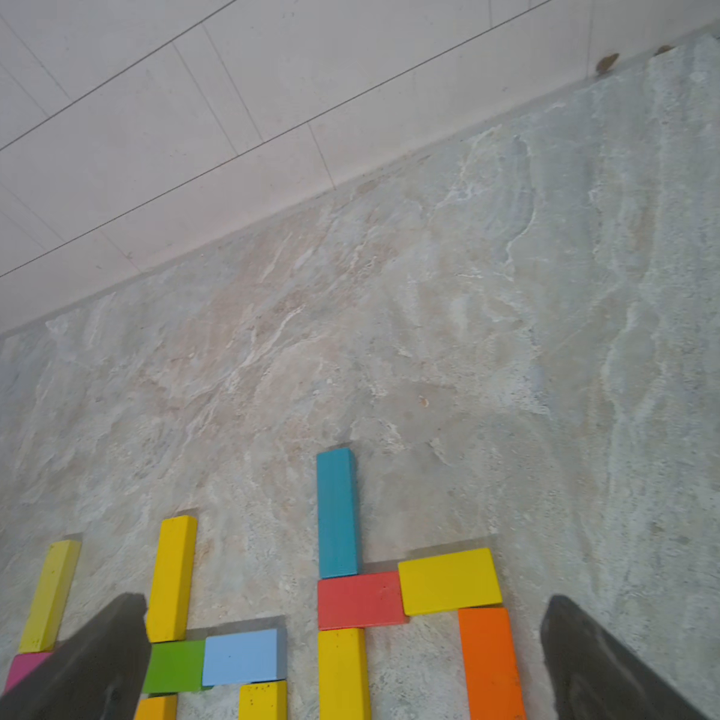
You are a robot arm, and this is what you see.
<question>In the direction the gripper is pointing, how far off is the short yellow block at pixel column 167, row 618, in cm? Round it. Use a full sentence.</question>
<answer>The along-axis distance from the fingertips to the short yellow block at pixel column 167, row 618 works out to 15cm.</answer>
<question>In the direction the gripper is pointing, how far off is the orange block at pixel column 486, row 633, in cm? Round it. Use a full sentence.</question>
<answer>The along-axis distance from the fingertips to the orange block at pixel column 486, row 633 works out to 9cm.</answer>
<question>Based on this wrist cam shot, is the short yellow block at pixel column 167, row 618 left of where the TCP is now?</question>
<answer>Yes.</answer>
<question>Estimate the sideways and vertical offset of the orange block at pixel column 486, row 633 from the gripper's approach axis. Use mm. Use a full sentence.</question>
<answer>The in-plane displacement from the gripper axis to the orange block at pixel column 486, row 633 amounts to 87mm right and 145mm down.</answer>
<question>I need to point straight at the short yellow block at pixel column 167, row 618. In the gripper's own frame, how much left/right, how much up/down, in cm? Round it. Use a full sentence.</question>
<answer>The in-plane displacement from the gripper axis to the short yellow block at pixel column 167, row 618 amounts to 14cm left and 22cm down.</answer>
